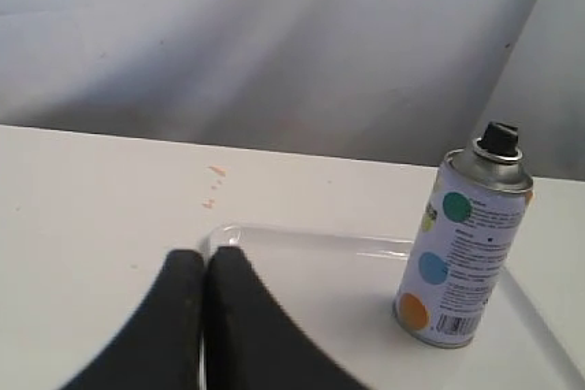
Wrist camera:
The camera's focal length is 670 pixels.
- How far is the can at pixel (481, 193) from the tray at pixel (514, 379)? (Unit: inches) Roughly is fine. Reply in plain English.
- The estimated distance from the tray at pixel (514, 379) to the can at pixel (481, 193) is 6 inches.
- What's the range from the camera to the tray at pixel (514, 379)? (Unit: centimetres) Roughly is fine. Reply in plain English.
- From the viewpoint of this photo, the tray at pixel (514, 379) is 49 centimetres away.
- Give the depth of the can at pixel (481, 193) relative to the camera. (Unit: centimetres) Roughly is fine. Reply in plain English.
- Relative to the camera, the can at pixel (481, 193) sits at a depth of 46 centimetres.
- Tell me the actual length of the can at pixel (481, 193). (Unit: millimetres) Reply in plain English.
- Measured end to end, the can at pixel (481, 193) is approximately 170 millimetres.
